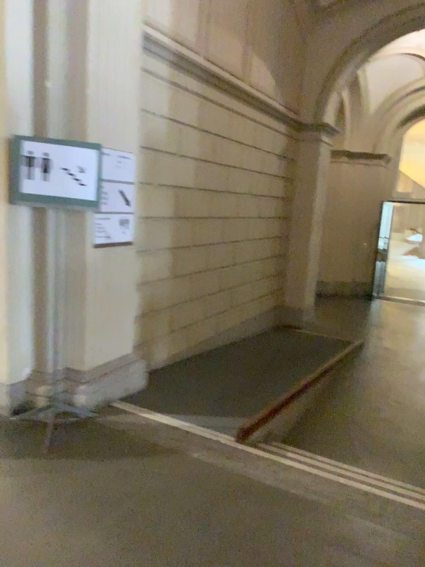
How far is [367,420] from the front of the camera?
14.2 feet

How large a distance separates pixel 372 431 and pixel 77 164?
3271 mm

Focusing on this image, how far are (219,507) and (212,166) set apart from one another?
135 inches

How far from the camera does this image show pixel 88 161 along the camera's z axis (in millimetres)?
2811

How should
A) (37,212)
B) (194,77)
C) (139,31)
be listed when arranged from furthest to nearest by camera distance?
(194,77) → (139,31) → (37,212)

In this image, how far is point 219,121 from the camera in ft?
16.0

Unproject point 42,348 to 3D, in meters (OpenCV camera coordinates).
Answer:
(-1.18, 0.45, 3.24)

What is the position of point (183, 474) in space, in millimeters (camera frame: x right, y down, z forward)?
(-166, 1072, 2621)

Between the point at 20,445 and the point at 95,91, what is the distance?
2.27m

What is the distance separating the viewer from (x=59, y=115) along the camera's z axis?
2.98 meters

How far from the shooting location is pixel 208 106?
4676mm

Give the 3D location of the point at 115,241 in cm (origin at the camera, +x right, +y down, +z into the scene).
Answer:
(-72, -29, 343)

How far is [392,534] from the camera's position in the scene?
225 centimetres

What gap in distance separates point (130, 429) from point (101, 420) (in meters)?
0.23

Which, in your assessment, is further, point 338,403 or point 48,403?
point 338,403

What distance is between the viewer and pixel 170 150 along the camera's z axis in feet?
13.8

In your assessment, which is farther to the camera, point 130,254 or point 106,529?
point 130,254

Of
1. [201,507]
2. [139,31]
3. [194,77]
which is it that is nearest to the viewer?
[201,507]

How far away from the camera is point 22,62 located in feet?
9.43

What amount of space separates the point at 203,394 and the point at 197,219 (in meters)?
1.81

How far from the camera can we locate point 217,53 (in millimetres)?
4723

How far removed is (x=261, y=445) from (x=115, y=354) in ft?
4.30

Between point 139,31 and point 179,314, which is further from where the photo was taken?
point 179,314
